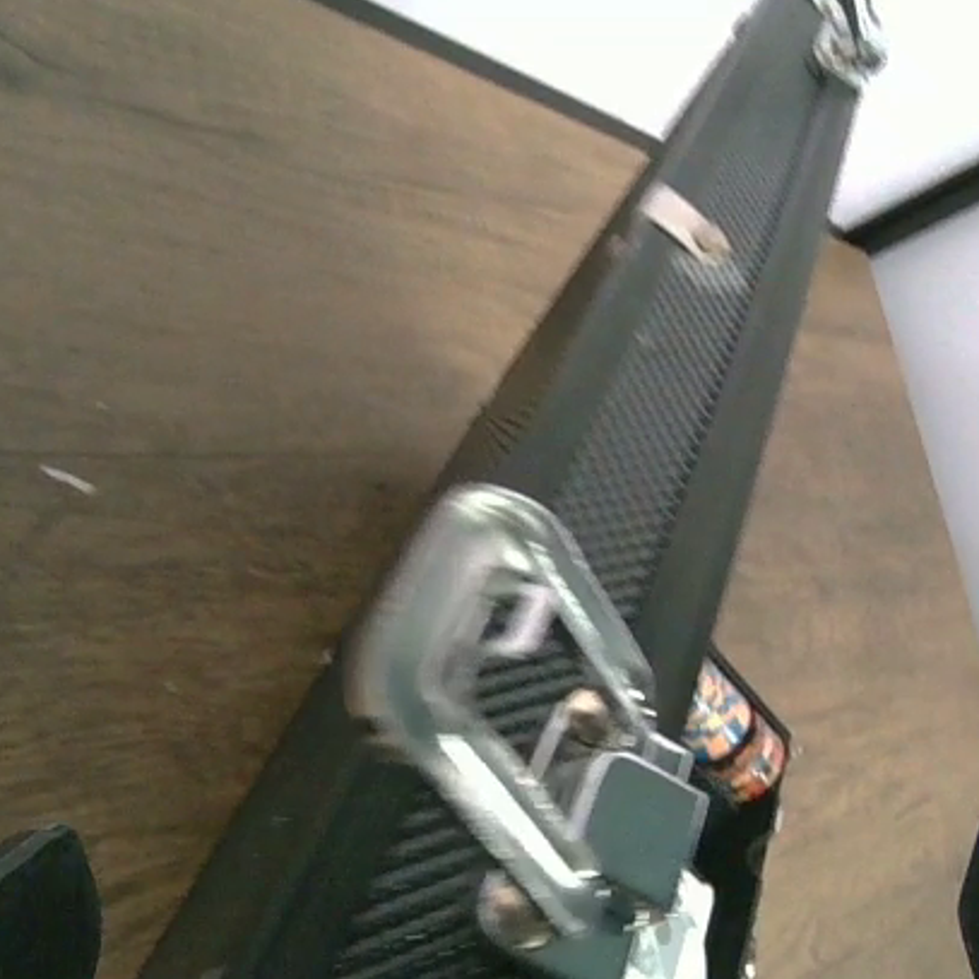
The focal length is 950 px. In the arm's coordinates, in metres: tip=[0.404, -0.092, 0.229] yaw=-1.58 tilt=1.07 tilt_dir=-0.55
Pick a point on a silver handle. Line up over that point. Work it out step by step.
Silver handle: at (491, 544)
Spot straight below the gripper: (530, 883)
Offset right in the picture ≈ -0.009 m
Offset up in the picture ≈ 0.033 m
Picture right, in the arm's axes = (cos(yaw), sin(yaw)) = (cos(-1.58), sin(-1.58)) = (-0.009, -1.000)
Picture up, in the arm's axes = (-sin(yaw), cos(yaw)) = (1.000, -0.009)
Move = offset right * picture right + offset up * picture up = -0.009 * (-0.009, -1.000) + 0.033 * (1.000, -0.009) = (0.033, 0.009) m
New position = tip + move = (0.404, -0.092) + (0.033, 0.009) = (0.437, -0.083) m
Distance to move = sqrt(0.033^2 + 0.009^2) = 0.034 m
Lined up to begin with (within 0.02 m)? 0.034 >= 0.02, so no
